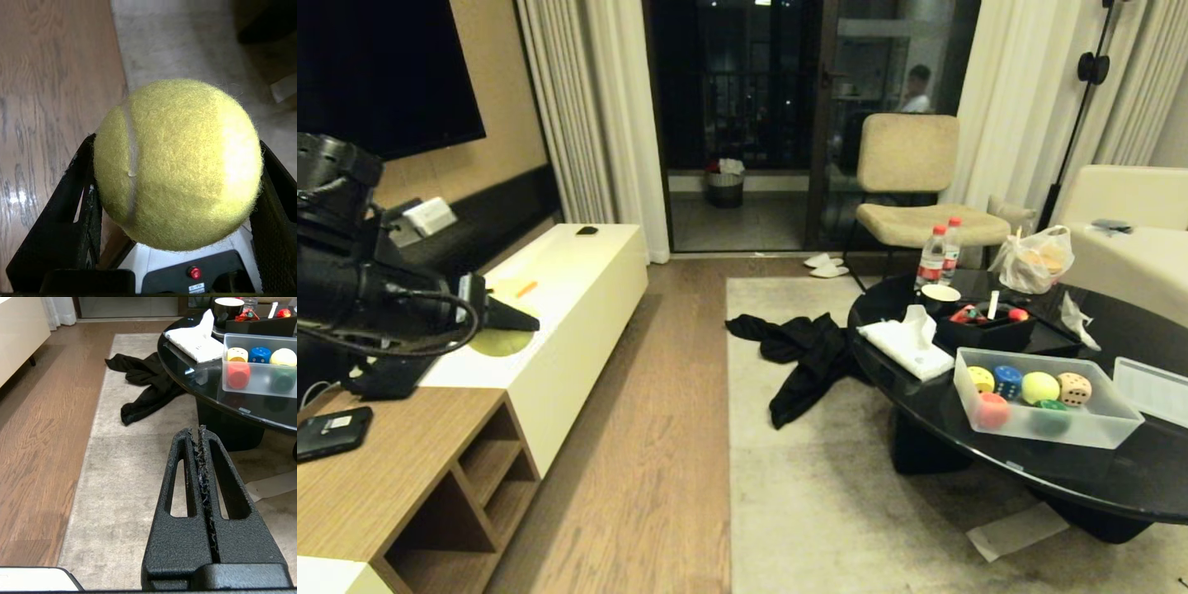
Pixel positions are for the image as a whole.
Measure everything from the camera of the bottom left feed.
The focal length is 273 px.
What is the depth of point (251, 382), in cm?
59.0
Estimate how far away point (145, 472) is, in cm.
98.8
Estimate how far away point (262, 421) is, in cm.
53.8
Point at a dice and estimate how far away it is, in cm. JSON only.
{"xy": [259, 354], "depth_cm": 65.1}
